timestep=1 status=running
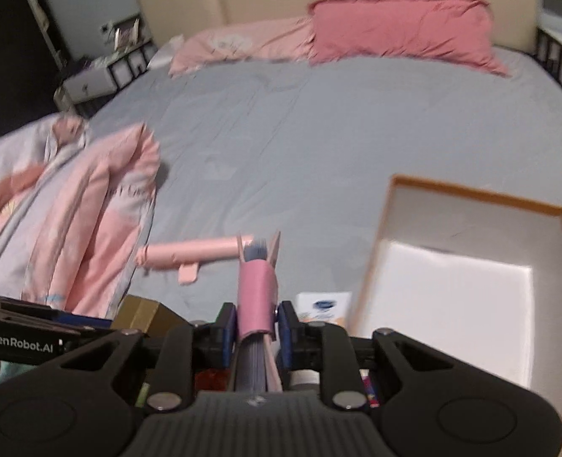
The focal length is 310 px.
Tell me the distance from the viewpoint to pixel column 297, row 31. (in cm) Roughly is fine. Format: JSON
{"estimate_cm": 101}
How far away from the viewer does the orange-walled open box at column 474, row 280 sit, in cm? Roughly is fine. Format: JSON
{"estimate_cm": 34}
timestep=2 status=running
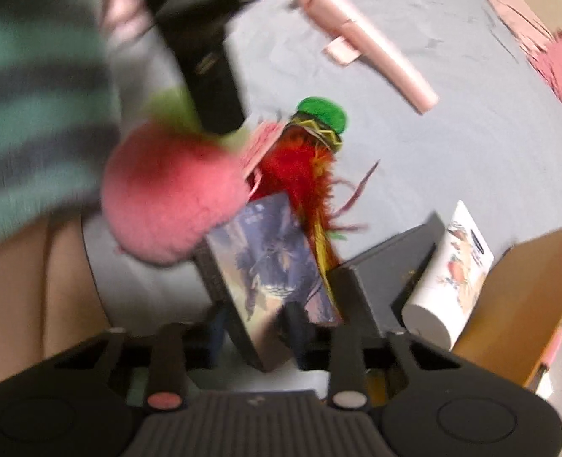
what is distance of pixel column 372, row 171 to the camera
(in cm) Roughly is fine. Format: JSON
{"estimate_cm": 22}
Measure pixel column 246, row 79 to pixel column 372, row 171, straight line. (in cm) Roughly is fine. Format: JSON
{"estimate_cm": 11}
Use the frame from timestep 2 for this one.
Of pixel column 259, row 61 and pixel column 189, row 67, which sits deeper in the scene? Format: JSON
{"estimate": "pixel column 259, row 61"}
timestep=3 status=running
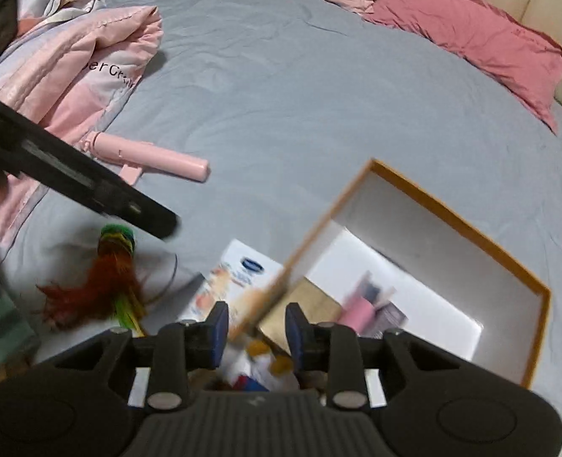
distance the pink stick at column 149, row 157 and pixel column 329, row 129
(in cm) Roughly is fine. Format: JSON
{"estimate_cm": 30}
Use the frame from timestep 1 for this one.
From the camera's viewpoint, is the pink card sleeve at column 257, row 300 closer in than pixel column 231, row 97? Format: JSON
{"estimate": true}
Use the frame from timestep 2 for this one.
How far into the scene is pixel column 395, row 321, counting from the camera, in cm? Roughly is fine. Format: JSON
{"estimate_cm": 15}
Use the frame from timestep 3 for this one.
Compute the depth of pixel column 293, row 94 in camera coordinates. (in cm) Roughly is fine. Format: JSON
{"estimate_cm": 57}
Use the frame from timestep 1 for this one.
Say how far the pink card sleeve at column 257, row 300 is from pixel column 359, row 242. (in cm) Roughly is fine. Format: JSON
{"estimate_cm": 32}
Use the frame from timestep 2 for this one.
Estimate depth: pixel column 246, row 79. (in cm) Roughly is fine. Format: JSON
{"estimate_cm": 21}
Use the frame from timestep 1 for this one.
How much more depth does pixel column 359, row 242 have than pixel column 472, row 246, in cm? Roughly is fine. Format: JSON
{"estimate_cm": 8}
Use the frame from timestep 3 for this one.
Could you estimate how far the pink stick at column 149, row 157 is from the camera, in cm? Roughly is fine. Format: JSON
{"estimate_cm": 39}
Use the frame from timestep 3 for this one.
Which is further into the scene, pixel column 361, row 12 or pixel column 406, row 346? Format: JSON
{"estimate": "pixel column 361, row 12"}
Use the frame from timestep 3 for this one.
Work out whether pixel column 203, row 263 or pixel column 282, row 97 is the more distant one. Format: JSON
{"estimate": "pixel column 282, row 97"}
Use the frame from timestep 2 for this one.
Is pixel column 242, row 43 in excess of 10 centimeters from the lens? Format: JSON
{"estimate": true}
